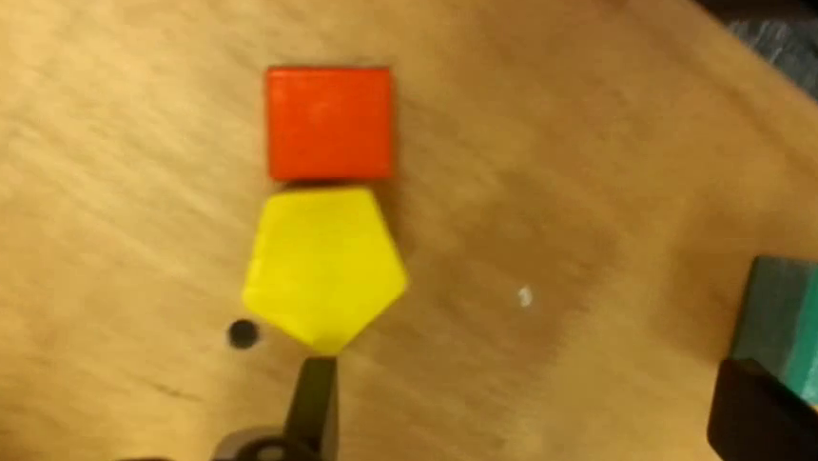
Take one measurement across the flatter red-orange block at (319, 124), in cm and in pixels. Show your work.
Physical size ≈ 3.3 cm
Opposite edges: (266, 124), (394, 124)
Size in pixels = 394 - 266 = 128 px
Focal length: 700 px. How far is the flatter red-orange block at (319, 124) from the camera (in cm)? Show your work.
Depth = focal length * physical size / size in pixels = 700 * 3.3 / 128 = 18.0 cm
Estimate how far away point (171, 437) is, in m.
0.209
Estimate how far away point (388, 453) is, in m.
0.220
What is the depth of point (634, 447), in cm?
23.2
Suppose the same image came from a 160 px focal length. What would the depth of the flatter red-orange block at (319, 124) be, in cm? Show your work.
Depth = focal length * physical size / size in pixels = 160 * 3.3 / 128 = 4.1 cm
